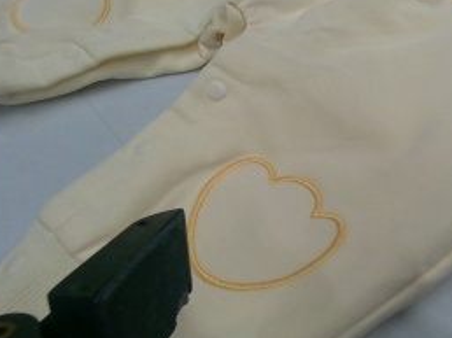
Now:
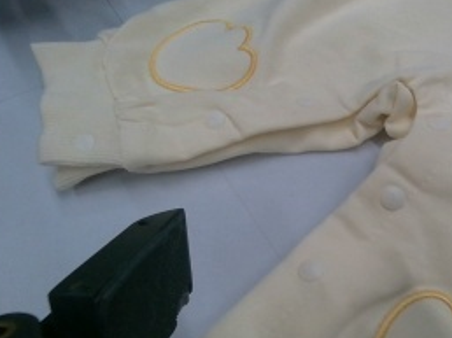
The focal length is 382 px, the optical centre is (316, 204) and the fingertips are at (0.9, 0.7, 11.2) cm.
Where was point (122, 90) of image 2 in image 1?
out of view
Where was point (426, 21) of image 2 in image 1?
out of view
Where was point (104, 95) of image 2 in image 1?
out of view
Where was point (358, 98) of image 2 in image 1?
[200, 25]
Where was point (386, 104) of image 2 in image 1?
[218, 22]
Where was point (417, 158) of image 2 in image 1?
[236, 57]
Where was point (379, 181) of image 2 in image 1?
[205, 78]
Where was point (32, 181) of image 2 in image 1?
out of view
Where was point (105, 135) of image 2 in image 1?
out of view
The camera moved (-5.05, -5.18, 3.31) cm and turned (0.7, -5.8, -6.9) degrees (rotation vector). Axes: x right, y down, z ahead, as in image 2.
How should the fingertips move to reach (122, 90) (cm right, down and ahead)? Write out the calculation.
Same point in image 1: out of view, so can't triangulate
Depth by eye ≈ 19.2 cm
Right of the camera = (x − centre x) × depth ÷ focal length = (122 − 316) × 19.2 ÷ 382 = -9.8 cm
Down from the camera = (y − centre y) × depth ÷ focal length = (90 − 204) × 19.2 ÷ 382 = -5.7 cm
From the fingertips = (right, down, depth) − fingertips = (-9.8, -5.7, 19.2) − (0.9, 0.7, 11.2) = (-10.7, -6.4, 8.0) cm
Between the fingers? no
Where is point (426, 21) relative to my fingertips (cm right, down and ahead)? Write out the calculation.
Same point in image 1: out of view, so can't triangulate
Depth by eye ≈ 21.8 cm
Right of the camera = (x − centre x) × depth ÷ focal length = (426 − 316) × 21.8 ÷ 382 = 6.3 cm
Down from the camera = (y − centre y) × depth ÷ focal length = (21 − 204) × 21.8 ÷ 382 = -10.4 cm
From the fingertips = (right, down, depth) − fingertips = (6.3, -10.4, 21.8) − (0.9, 0.7, 11.2) = (5.4, -11.1, 10.6) cm
Between the fingers? no
